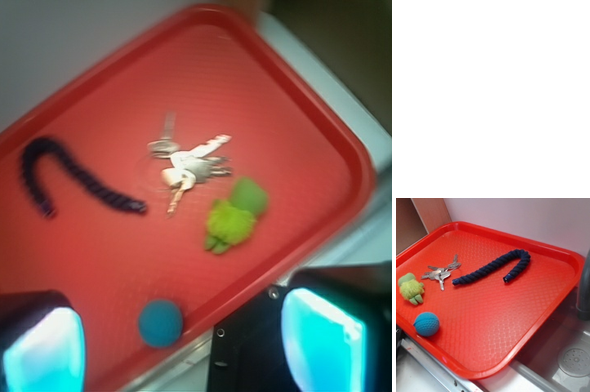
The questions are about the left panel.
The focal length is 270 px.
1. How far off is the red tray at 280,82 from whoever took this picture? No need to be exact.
The estimated depth of the red tray at 280,82 from the camera is 29 cm.
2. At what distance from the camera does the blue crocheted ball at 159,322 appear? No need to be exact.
The distance between the lens and the blue crocheted ball at 159,322 is 23 cm.
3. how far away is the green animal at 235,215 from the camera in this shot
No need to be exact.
The camera sees the green animal at 235,215 at a depth of 25 cm.
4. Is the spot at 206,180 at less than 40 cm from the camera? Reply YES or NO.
YES
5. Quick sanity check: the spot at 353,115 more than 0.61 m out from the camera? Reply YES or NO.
NO
